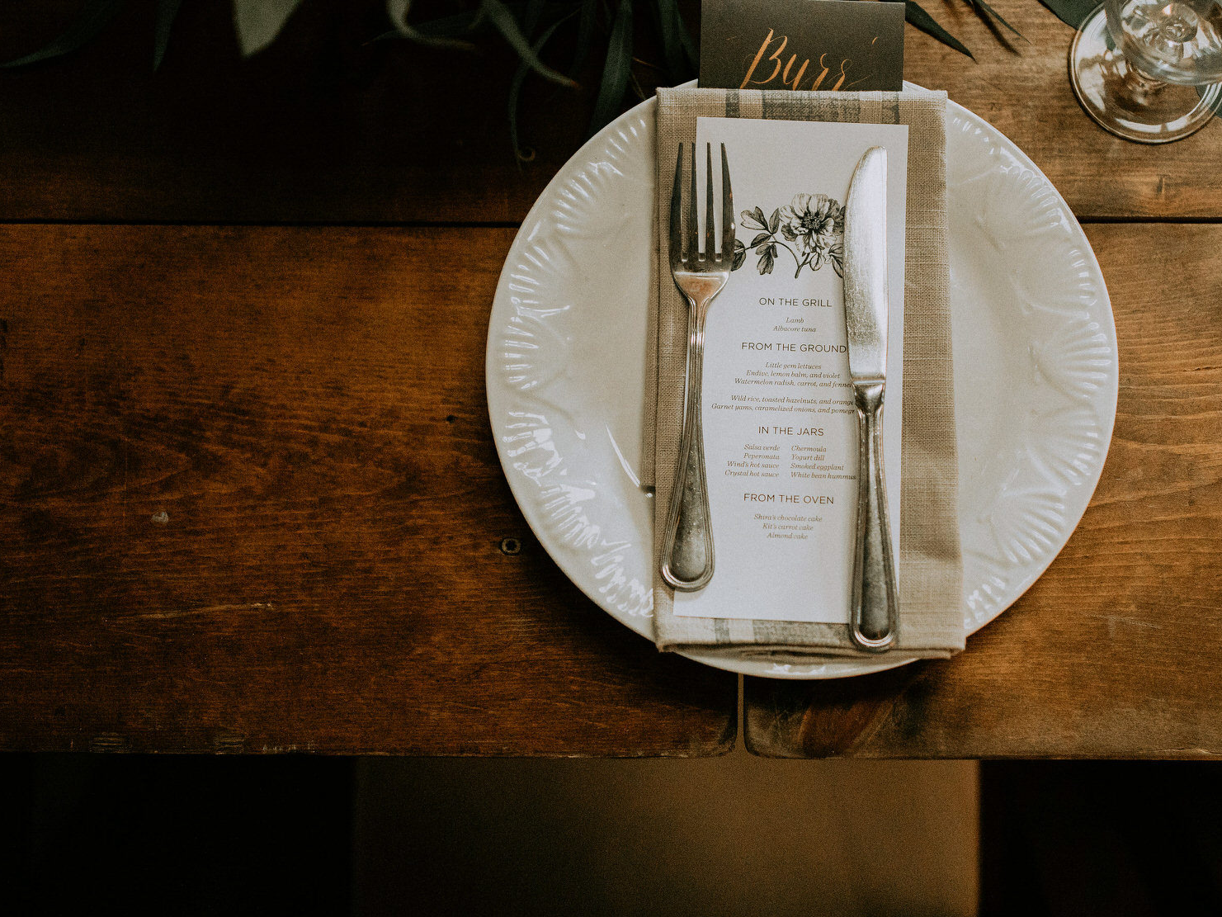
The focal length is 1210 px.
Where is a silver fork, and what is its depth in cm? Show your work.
Position in the image: (699, 297)
Endpoints: (687, 590), (710, 141)
Apparent span = sqrt((710 - 687)**2 + (590 - 141)**2) = 450 px
Physical span ~ 19.0 cm
Depth = focal length * physical span / apparent span = 1210 * 19.0 / 450 = 51.1 cm
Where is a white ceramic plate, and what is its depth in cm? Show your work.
Position in the image: (994, 371)
Endpoints: (493, 371), (1116, 371)
Apparent span = 1116 - 493 = 623 px
Physical span ~ 27.1 cm
Depth = focal length * physical span / apparent span = 1210 * 27.1 / 623 = 52.6 cm
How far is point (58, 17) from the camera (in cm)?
58.2
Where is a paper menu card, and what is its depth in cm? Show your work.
Position in the image: (790, 373)
Endpoints: (775, 618), (809, 120)
Apparent span = sqrt((809 - 775)**2 + (618 - 120)**2) = 499 px
Physical span ~ 21.6 cm
Depth = focal length * physical span / apparent span = 1210 * 21.6 / 499 = 52.4 cm
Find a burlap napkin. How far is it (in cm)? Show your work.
Position in the image: (916, 379)
Endpoints: (816, 95), (855, 652)
Apparent span = sqrt((855 - 816)**2 + (652 - 95)**2) = 558 px
Physical span ~ 24.0 cm
Depth = focal length * physical span / apparent span = 1210 * 24.0 / 558 = 52.0 cm
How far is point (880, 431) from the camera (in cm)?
51.5
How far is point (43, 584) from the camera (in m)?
0.543
